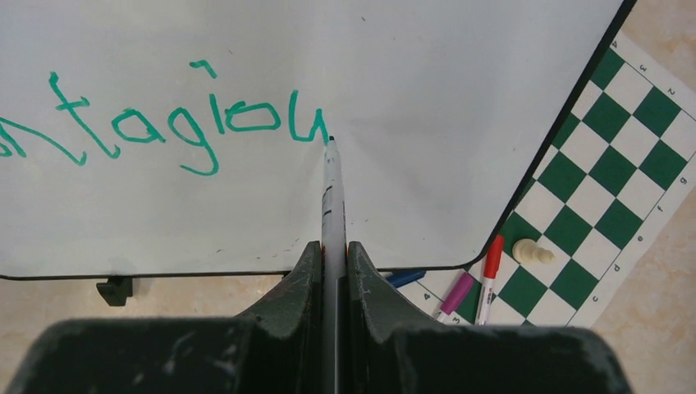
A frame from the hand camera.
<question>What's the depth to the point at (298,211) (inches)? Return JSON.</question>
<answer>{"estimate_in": 9.8}</answer>
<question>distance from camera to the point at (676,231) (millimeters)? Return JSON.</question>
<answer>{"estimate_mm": 350}</answer>
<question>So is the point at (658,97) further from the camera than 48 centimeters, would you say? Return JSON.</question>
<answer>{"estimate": false}</answer>
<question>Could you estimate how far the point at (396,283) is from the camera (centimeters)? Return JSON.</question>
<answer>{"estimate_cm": 32.7}</answer>
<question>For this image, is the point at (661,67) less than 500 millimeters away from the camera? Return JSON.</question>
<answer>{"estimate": true}</answer>
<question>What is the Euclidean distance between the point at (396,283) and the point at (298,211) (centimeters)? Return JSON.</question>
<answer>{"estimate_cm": 13.0}</answer>
